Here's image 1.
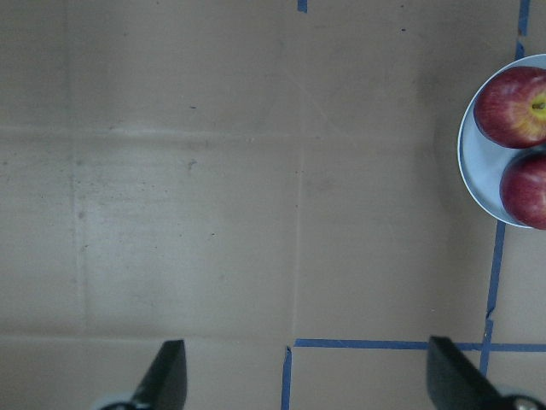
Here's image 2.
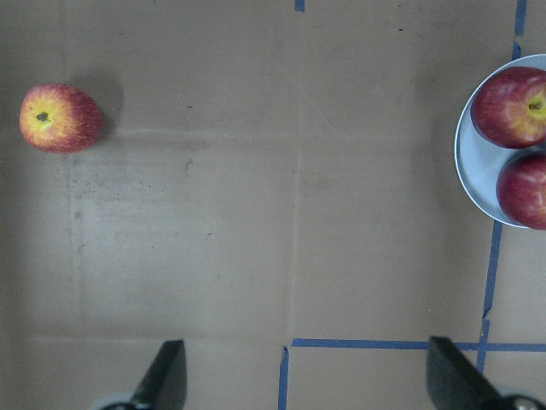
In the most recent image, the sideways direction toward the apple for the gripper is left.
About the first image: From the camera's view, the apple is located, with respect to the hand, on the right.
